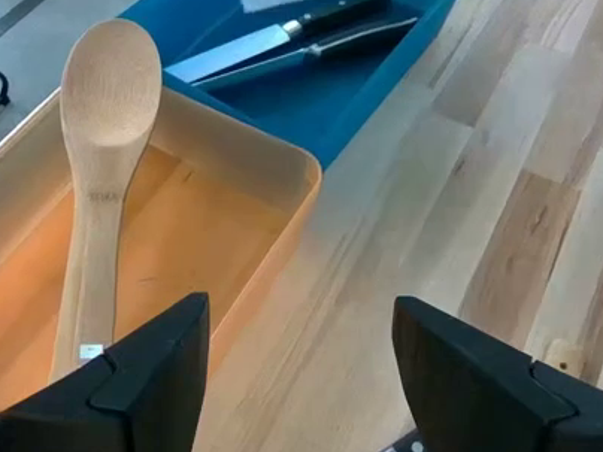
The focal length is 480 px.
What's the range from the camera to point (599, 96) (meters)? Looking through the camera, point (599, 96) is about 0.424 meters away.
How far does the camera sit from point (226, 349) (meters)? Point (226, 349) appears at a camera distance of 0.289 meters.
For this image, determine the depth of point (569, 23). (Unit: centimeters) The depth of point (569, 23) is 46.9 centimeters.
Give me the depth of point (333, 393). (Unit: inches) In camera coordinates, point (333, 393) has a depth of 11.5 inches.
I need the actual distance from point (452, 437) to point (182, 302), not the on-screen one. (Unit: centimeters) The direct distance between point (452, 437) and point (182, 302) works out to 5.7 centimeters.
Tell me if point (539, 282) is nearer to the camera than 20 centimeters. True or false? false
